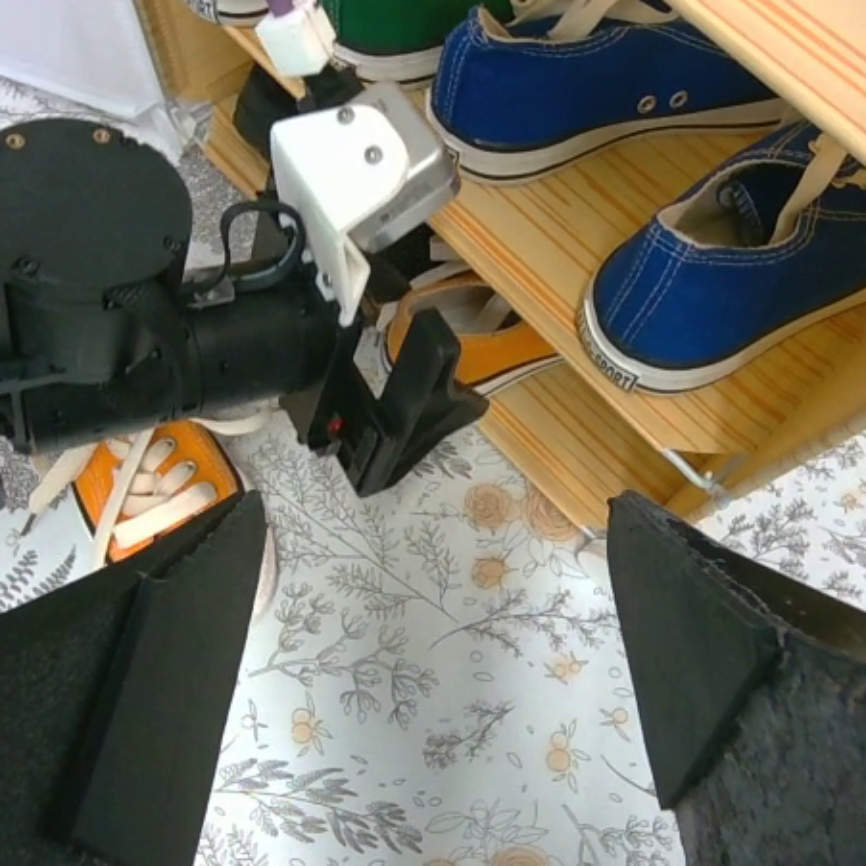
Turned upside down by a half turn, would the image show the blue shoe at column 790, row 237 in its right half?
No

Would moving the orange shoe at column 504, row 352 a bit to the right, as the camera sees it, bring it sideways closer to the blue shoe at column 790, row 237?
Yes

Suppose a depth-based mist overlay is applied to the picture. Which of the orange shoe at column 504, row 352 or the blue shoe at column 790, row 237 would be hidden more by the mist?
The orange shoe

